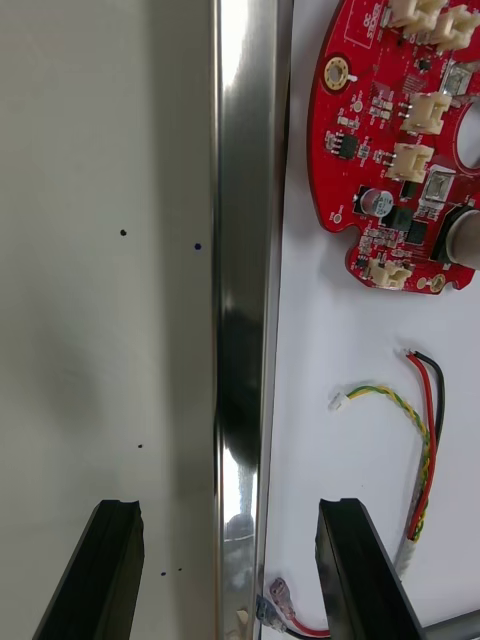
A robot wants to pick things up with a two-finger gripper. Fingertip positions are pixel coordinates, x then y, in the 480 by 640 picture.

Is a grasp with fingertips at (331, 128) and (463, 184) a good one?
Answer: Yes

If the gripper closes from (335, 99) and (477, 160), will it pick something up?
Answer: Yes

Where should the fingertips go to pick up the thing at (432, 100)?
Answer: [[366, 125], [450, 152]]

